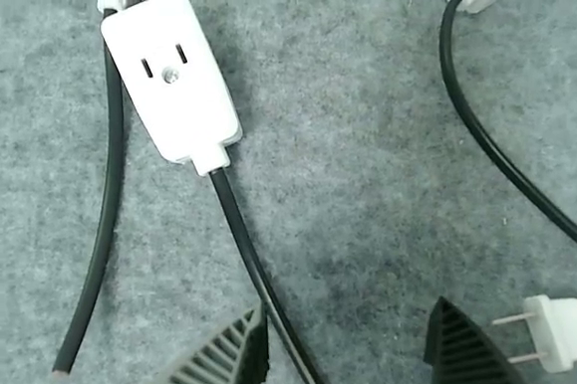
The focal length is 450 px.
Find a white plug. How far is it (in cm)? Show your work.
Location: (570, 328)
Opposite edges: (563, 370), (566, 298)
Size in pixels = sqrt((566 - 563)^2 + (370 - 298)^2) = 72 px
Real size: about 2.2 cm
Distance from the camera = focal length * real size / size in pixels = 450 * 2.2 / 72 = 13.8 cm
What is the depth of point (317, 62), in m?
0.169
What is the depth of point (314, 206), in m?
0.161
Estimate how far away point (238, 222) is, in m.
0.154
